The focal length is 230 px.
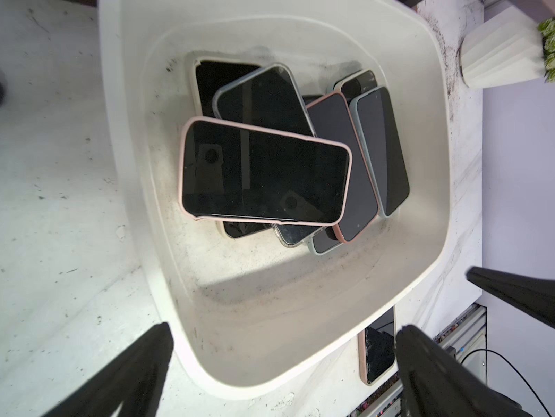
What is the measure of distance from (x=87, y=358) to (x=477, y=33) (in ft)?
2.419

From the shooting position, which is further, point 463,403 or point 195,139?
point 195,139

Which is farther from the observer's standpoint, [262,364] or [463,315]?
[463,315]

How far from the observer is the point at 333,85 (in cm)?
28.4

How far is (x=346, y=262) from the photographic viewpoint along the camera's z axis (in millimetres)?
310

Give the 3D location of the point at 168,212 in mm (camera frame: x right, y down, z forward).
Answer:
(-91, 3, 200)

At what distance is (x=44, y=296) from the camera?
165mm

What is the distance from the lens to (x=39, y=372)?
0.166 m

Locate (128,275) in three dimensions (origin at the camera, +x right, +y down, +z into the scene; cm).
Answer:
(-11.6, 4.9, 18.9)

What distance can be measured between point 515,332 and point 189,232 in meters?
0.821

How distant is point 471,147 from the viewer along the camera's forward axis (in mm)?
535

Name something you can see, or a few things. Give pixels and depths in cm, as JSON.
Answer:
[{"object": "storage box", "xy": [248, 296], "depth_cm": 24.1}, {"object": "pink-cased phone", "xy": [263, 171], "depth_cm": 20.7}]

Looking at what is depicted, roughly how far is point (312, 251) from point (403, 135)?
199mm

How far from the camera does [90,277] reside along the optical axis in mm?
177

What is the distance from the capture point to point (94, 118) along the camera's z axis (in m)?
0.173

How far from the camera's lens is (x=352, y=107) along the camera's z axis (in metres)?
0.277

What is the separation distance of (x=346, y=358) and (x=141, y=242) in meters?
0.319

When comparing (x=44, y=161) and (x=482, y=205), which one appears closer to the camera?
(x=44, y=161)
